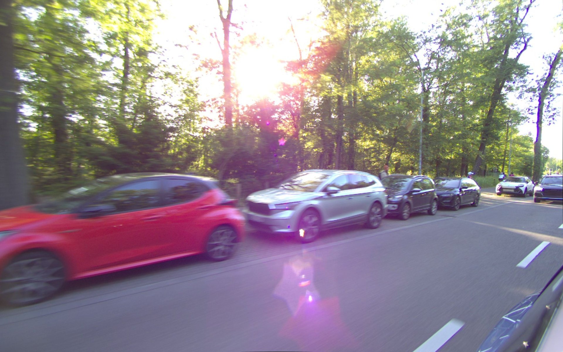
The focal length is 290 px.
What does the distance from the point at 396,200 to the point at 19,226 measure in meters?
9.52

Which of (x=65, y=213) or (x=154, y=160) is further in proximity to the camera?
(x=154, y=160)

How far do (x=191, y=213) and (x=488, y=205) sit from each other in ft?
51.2

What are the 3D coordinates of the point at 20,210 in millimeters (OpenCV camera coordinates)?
(-3375, 477, 3817)

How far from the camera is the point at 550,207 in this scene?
14039 mm

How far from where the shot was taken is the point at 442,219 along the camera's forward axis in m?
10.1

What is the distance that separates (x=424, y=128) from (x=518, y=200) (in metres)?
7.48

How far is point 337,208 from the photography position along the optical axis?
7096mm

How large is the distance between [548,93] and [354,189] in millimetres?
41227

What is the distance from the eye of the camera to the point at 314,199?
6.64 m

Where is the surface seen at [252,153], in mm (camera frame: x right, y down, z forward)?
(-1074, -754, 12087)

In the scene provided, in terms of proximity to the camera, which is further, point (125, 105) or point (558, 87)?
point (558, 87)

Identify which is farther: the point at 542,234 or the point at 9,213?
the point at 542,234

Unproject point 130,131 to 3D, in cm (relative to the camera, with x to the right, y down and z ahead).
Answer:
(-494, -134, 979)

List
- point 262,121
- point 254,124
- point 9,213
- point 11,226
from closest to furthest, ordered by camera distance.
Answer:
point 11,226 → point 9,213 → point 262,121 → point 254,124

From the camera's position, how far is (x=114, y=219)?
3.98 m

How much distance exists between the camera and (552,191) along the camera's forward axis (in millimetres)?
16855

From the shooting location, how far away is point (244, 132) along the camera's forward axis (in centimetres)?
1158

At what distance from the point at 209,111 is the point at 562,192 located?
2520cm

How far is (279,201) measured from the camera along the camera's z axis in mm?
6323

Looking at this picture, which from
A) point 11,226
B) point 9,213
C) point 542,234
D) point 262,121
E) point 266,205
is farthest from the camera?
point 262,121

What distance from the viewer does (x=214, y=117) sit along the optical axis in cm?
2741

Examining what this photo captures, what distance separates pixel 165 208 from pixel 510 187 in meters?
26.4
